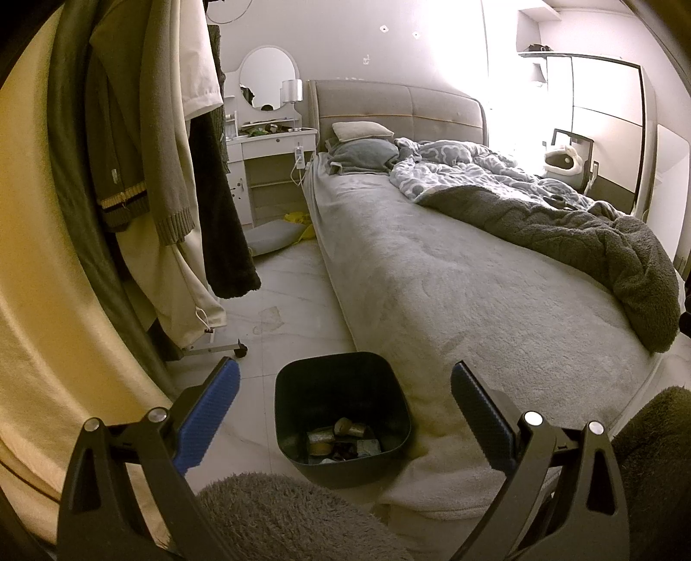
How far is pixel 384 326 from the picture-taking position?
20.05 inches

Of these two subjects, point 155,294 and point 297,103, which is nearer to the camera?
point 155,294

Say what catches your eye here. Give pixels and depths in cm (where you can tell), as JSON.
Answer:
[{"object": "dark plastic bin", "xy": [285, 397], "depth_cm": 47.5}, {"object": "bed", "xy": [454, 276], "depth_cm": 44.7}, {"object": "pale tiled floor", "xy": [298, 294], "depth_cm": 114.9}, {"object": "fuzzy grey sleeve", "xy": [281, 518]}]

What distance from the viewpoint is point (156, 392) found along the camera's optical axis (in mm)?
483

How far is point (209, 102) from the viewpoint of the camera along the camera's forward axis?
400 millimetres

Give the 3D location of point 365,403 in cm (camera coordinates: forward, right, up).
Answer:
(58.2, 5.2, -27.7)

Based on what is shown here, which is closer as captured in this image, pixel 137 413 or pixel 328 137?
pixel 137 413

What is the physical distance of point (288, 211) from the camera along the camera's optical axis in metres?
1.851

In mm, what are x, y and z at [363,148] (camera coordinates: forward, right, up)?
(1293, 110, 738)

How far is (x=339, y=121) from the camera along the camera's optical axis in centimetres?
156.2

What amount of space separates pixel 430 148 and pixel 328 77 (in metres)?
0.933

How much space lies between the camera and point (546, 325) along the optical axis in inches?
12.44

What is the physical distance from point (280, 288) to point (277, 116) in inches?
50.64

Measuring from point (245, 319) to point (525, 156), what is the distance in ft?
8.550

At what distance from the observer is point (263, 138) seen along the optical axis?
142.0 centimetres

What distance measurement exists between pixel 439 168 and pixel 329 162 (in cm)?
57.8

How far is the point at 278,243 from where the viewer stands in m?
1.445

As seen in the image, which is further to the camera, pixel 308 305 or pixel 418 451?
pixel 308 305
